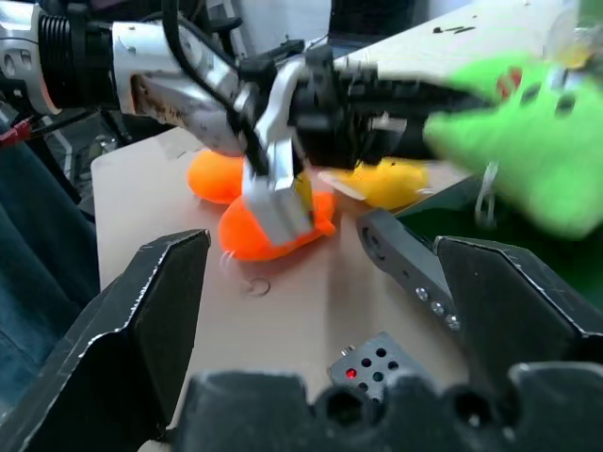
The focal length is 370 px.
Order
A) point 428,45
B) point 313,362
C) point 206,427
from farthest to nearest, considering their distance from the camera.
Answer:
point 428,45 → point 313,362 → point 206,427

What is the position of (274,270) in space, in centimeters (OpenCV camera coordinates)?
(-1.8, 3.8, 31.7)

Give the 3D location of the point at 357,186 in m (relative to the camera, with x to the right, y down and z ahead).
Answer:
(0.055, -0.035, 0.329)

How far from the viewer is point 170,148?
0.570m

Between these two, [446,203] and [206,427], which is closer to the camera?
[206,427]

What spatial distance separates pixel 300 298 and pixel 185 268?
8.42 inches

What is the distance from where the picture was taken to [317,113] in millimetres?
209

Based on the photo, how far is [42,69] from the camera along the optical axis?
8.86 inches

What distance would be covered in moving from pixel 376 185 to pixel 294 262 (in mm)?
96

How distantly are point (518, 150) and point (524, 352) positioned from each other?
0.500 ft

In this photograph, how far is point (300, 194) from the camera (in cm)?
20.3

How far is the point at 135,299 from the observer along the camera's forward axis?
62 millimetres

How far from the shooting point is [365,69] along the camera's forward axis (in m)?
0.220

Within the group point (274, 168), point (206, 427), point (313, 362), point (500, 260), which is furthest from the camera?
point (313, 362)

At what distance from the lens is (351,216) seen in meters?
0.346

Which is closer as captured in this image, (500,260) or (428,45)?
(500,260)

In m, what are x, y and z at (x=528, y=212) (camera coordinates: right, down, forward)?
(0.124, -0.007, 0.196)

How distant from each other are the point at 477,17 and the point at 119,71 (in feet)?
2.324

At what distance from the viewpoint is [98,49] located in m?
0.229

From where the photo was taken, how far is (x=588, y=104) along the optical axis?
0.175 meters

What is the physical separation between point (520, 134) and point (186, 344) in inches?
7.39

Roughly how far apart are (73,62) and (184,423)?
0.826ft

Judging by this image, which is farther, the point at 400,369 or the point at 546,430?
the point at 400,369
